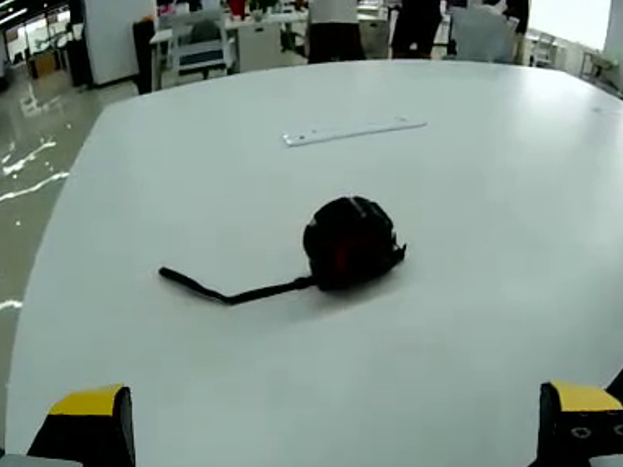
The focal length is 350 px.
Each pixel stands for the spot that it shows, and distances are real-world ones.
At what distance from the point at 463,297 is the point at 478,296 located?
0.017m

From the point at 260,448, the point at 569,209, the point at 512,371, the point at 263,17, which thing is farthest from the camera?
the point at 263,17

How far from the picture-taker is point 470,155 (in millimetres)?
558

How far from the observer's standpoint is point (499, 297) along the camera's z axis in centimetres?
32.0

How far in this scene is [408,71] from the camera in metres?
1.007

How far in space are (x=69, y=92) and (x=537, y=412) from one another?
244.13 inches

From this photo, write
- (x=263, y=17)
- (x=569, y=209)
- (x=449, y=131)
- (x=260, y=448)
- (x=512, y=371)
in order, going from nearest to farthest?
(x=260, y=448)
(x=512, y=371)
(x=569, y=209)
(x=449, y=131)
(x=263, y=17)

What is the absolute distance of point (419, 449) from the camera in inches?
8.52

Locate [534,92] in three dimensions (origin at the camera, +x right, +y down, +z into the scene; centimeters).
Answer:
(74.7, -48.1, 93.5)

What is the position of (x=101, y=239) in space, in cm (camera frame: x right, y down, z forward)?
(-28.6, 1.0, 41.2)

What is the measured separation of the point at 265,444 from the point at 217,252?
0.223 m

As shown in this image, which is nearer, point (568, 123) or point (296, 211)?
point (296, 211)

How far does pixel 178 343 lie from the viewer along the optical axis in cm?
29.9

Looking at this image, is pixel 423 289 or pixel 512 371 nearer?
pixel 512 371

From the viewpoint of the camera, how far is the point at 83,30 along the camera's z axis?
3649mm

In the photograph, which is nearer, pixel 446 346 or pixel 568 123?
pixel 446 346

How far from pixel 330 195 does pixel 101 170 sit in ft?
1.416

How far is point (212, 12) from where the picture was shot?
240.5 centimetres

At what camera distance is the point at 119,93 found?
3749mm

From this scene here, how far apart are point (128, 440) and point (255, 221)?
362 mm

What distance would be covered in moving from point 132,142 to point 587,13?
6625 mm

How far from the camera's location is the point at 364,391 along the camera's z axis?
260mm

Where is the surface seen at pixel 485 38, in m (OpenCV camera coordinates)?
(0.903, -1.044, 1.474)
